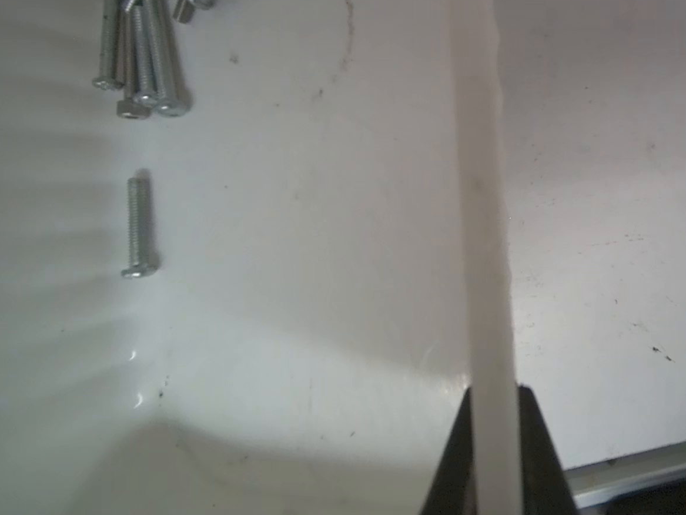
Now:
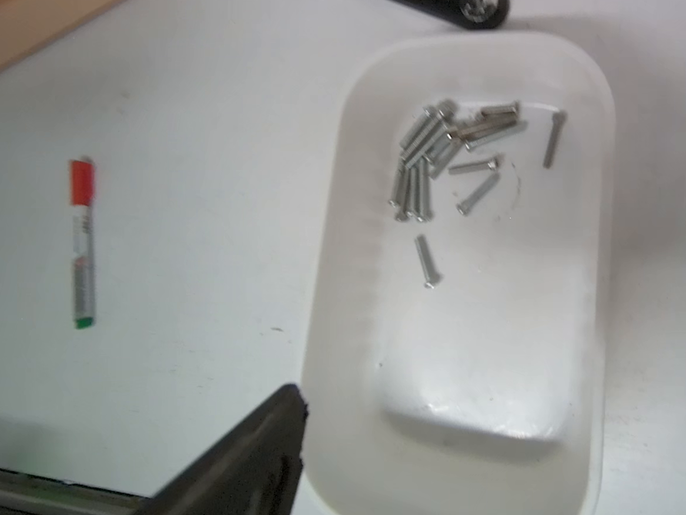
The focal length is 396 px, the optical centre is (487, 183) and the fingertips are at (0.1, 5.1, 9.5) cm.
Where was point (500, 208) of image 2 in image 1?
[323, 71]
